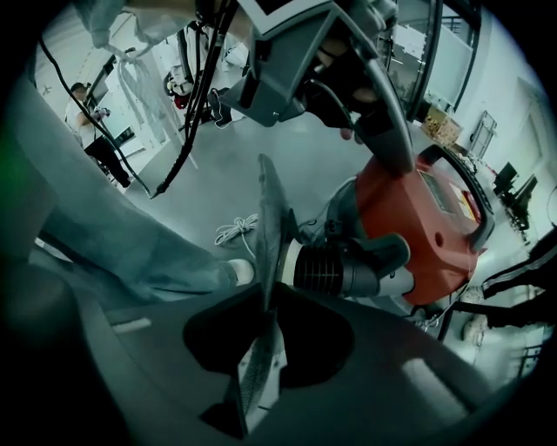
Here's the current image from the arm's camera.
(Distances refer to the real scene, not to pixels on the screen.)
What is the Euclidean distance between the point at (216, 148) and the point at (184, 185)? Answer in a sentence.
A string stretched from the point at (216, 148) to the point at (184, 185) would measure 472 mm.
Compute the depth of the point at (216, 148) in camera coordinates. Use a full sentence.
The camera's distance to the point at (216, 148) comes out to 1064 mm.
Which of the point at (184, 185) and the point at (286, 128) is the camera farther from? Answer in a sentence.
Out of the point at (184, 185) and the point at (286, 128), the one further from the camera is the point at (286, 128).
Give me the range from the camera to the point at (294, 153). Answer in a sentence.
From the lens, the point at (294, 153) is about 884 mm away.
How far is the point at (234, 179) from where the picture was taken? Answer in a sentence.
The distance between the lens and the point at (234, 179) is 812 mm.
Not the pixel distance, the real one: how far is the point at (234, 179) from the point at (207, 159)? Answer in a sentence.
Taking depth into account, the point at (234, 179) and the point at (207, 159) are 430 mm apart.
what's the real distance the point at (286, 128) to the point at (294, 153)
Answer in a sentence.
The point at (294, 153) lies at a distance from the point at (286, 128) of about 464 mm.
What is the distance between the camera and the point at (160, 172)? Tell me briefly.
The camera depth at the point at (160, 172) is 1048 mm.
